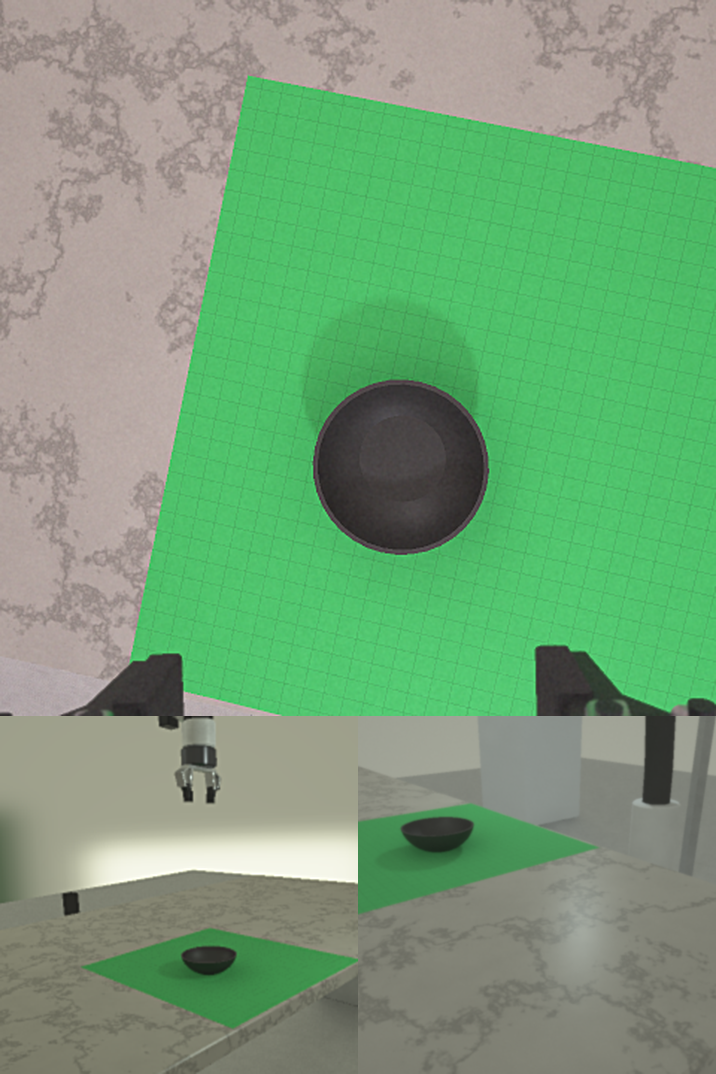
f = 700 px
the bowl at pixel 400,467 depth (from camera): 45.7 centimeters.
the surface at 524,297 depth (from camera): 44.8 centimeters.
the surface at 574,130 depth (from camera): 44.2 centimeters.
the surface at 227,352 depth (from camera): 47.1 centimeters.
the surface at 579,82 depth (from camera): 44.0 centimeters.
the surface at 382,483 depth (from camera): 45.9 centimeters.
